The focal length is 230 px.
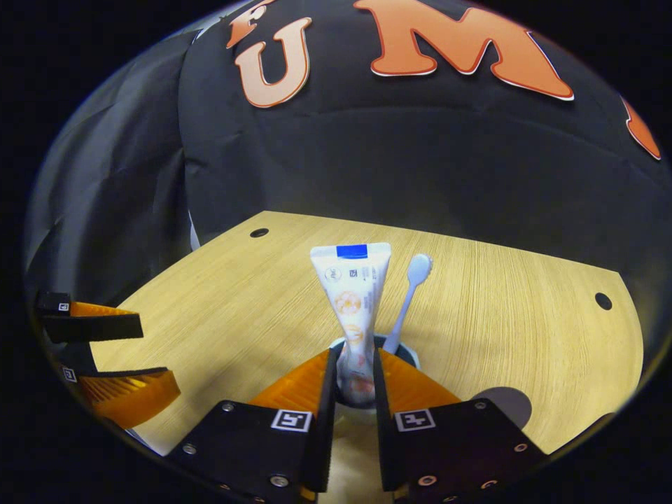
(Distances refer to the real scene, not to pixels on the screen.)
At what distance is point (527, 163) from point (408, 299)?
35.9 centimetres

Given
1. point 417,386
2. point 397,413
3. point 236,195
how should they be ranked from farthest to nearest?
point 236,195, point 417,386, point 397,413

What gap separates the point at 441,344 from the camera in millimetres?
226

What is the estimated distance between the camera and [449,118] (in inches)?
11.07

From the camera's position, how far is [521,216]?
1.033 feet

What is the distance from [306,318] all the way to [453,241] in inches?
13.38

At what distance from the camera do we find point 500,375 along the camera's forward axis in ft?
0.534

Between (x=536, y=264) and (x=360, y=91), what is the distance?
514 millimetres

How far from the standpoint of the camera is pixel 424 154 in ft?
1.162

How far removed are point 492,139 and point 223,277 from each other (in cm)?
57.6

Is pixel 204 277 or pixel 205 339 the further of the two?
pixel 204 277

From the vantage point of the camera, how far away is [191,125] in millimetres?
602

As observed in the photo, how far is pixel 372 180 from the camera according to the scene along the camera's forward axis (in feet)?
1.490

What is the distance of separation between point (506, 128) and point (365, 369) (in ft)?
1.382

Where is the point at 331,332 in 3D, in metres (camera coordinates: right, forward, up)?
(-0.007, 0.273, -0.116)

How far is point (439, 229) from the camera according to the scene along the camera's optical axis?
450 millimetres

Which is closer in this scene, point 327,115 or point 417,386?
point 417,386

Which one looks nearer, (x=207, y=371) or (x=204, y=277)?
(x=207, y=371)

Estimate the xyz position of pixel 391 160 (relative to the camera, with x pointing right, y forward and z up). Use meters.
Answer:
(0.106, 0.399, 0.204)

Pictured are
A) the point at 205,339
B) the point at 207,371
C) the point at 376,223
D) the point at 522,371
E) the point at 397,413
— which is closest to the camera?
the point at 397,413

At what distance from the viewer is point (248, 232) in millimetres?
599

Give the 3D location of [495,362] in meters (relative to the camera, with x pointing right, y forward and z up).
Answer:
(0.183, 0.181, -0.144)

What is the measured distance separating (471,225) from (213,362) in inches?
20.69
